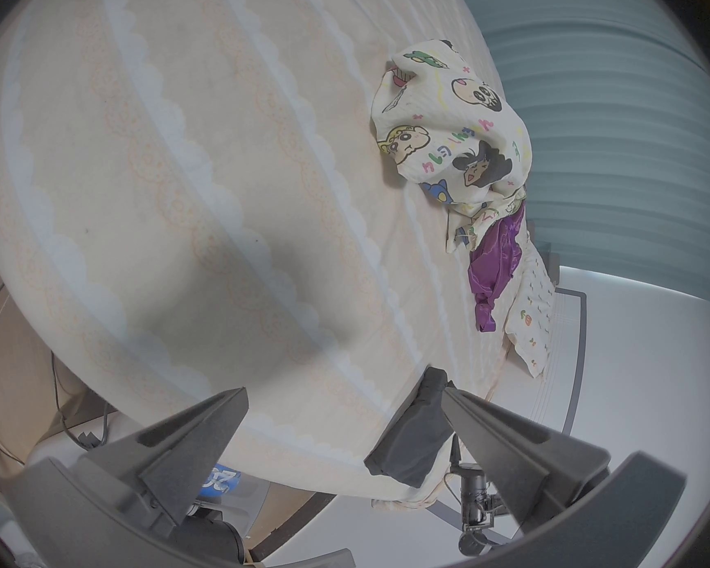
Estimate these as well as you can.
distance camera to the surface at column 292, row 196 - 12.3 cm.
farthest of the surface at column 500, row 379 and the surface at column 334, row 474 - The surface at column 500, row 379.
extra depth of the surface at column 348, row 450 over the surface at column 238, row 134 - 10.8 cm.
the surface at column 450, row 307 z distance from camera - 32.0 cm.
the surface at column 240, row 266 camera depth - 10.7 cm.
the surface at column 500, row 379 to the surface at column 238, row 134 straight line - 128.1 cm.
